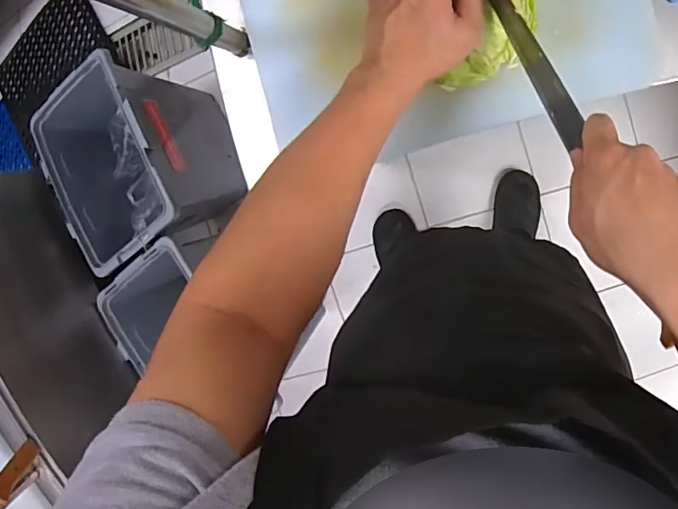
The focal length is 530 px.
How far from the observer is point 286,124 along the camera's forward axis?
50.7cm

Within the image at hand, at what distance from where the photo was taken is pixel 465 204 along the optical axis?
130.8 cm

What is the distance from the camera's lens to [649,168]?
0.907 ft

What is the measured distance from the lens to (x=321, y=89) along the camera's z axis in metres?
0.491

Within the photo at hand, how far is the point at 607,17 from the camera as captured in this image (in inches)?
16.24

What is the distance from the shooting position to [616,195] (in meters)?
0.275

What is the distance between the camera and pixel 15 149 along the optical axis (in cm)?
162.3

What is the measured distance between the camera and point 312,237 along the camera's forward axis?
34.0cm

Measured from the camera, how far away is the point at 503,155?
1235 millimetres
